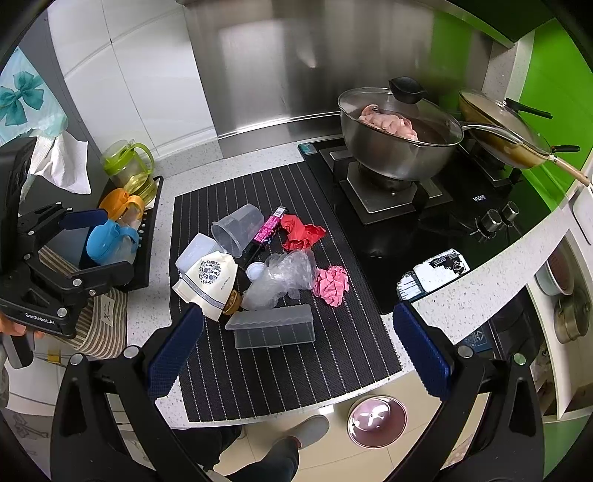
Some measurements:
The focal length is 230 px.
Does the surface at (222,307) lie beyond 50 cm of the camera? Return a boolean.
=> False
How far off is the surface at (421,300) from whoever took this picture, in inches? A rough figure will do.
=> The surface at (421,300) has a depth from the camera of 12 in.
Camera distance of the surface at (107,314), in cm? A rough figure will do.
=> Along the camera's viewing axis, the surface at (107,314) is 26 cm out.
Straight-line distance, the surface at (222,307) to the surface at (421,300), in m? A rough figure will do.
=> Measured point to point, the surface at (222,307) and the surface at (421,300) are 0.29 m apart.
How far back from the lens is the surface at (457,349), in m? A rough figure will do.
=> In camera coordinates, the surface at (457,349) has a depth of 0.06 m.
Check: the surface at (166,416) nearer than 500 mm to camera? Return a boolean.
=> True
